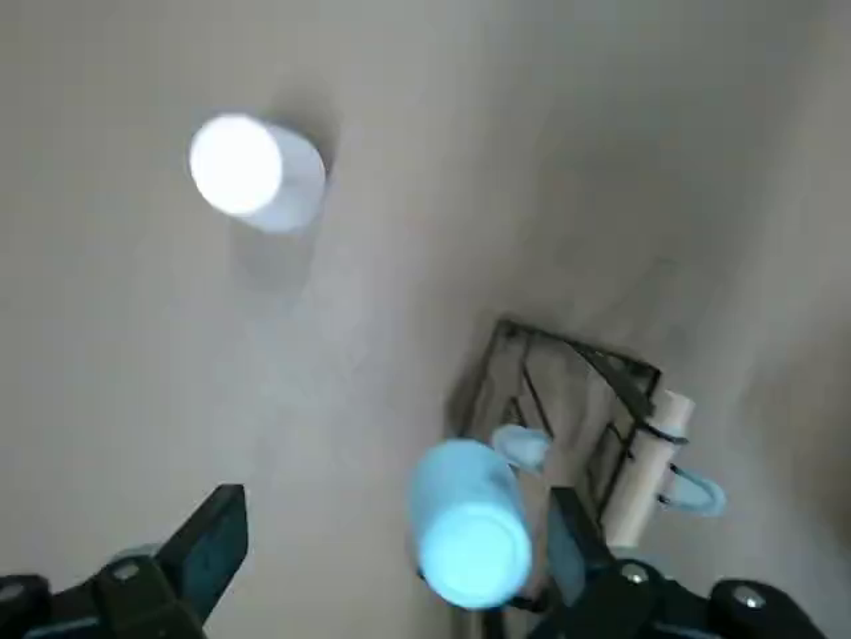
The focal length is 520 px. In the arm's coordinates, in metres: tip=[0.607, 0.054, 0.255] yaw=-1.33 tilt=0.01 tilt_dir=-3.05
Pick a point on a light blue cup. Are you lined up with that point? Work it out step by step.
Light blue cup: pixel (468, 525)
Spot straight below the gripper: (423, 346)
Error right in the picture ≈ 0.021 m
Error up in the picture ≈ -0.026 m
Picture right, in the arm's axes = (cos(yaw), sin(yaw)) = (cos(-1.33), sin(-1.33)) = (0.238, -0.971)
Picture up, in the arm's axes = (-sin(yaw), cos(yaw)) = (0.971, 0.238)
Move = error right × picture right + error up × picture up = 0.021 × (0.238, -0.971) + (-0.026) × (0.971, 0.238) = (-0.020, -0.027) m
Target = tip + move = (0.607, 0.054) + (-0.020, -0.027) = (0.587, 0.027) m
Distance to move = √((-0.020)² + (-0.027)²) = 0.034 m
Lined up (within 0.02 m)? 0.034 ≥ 0.02, so no
